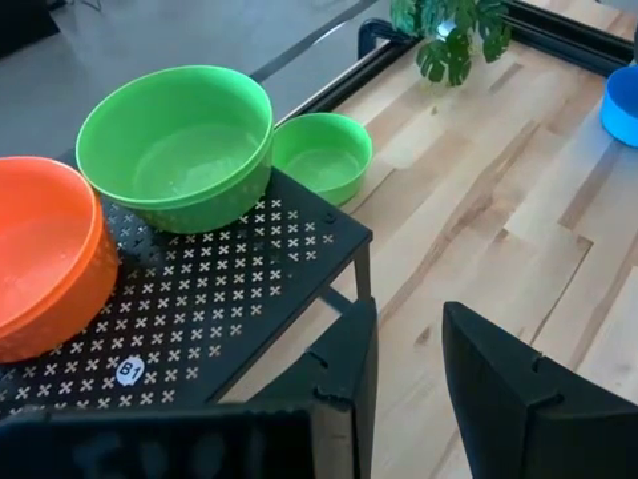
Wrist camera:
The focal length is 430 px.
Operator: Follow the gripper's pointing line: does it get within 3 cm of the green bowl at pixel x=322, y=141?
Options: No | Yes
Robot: No
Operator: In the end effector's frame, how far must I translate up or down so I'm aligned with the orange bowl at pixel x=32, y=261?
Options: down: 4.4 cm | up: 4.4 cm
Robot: down: 4.4 cm
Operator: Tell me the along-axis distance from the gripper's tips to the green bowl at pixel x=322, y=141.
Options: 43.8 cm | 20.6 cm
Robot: 43.8 cm
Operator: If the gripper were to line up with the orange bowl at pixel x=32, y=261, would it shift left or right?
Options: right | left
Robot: left
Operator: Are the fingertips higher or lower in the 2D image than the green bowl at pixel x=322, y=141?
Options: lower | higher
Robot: lower
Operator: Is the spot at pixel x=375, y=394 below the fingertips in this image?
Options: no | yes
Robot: yes
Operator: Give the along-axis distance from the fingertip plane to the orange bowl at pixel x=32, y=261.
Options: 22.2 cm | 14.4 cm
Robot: 14.4 cm
